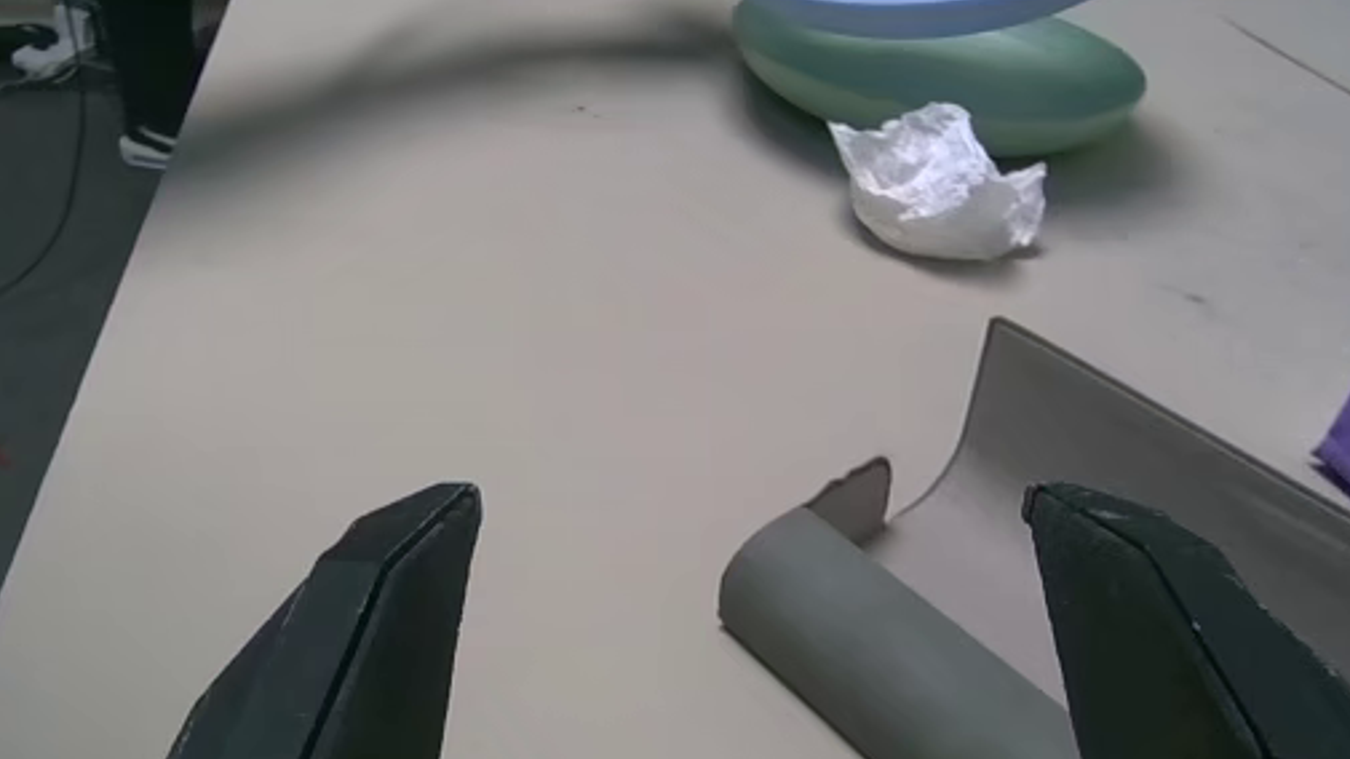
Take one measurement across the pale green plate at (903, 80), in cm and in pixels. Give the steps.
True size ≈ 16.9 cm
Endpoints: (755, 73), (1142, 93)
Size in the image = √((1142 - 755)² + (93 - 73)²) = 388 px
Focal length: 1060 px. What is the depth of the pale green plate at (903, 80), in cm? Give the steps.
Distance from the camera = focal length × true size / size in the image = 1060 × 16.9 / 388 = 46.2 cm
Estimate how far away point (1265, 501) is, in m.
0.211
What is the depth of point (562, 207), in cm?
38.8
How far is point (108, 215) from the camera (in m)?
1.960
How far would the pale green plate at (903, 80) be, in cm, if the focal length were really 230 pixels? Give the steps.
Distance from the camera = focal length × true size / size in the image = 230 × 16.9 / 388 = 10.0 cm
